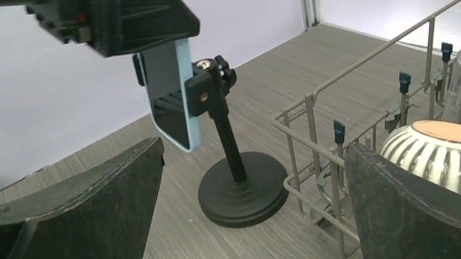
Prompt: Determine whether the striped bowl seen at x=455, y=156 is positioned to the right of the gripper in the frame. True or false?
Response: true

Prompt: How far does the phone stand seen at x=241, y=192 sit to either side of the jaws (cm)? Answer in a sentence.
Response: The left/right displacement of the phone stand seen at x=241, y=192 relative to the tool tip is 1.7 centimeters left.

Prompt: tcp to the phone stand seen at x=241, y=192 along the approach axis, how far
Answer in cm. Answer in a sentence.
Response: Counting only the direction the gripper points, the phone stand seen at x=241, y=192 is ahead of the jaw tips by 11.4 centimeters.

